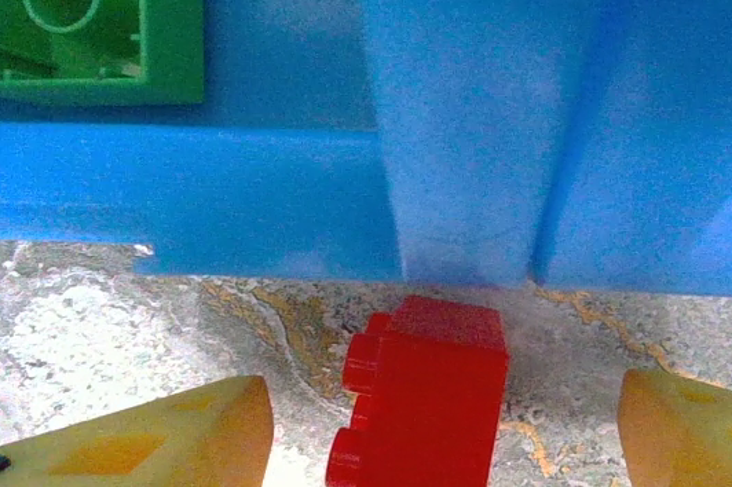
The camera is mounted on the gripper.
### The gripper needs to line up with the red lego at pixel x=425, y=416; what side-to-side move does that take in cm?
0.3 centimetres to the left

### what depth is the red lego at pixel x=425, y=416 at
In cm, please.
about 7.9 centimetres

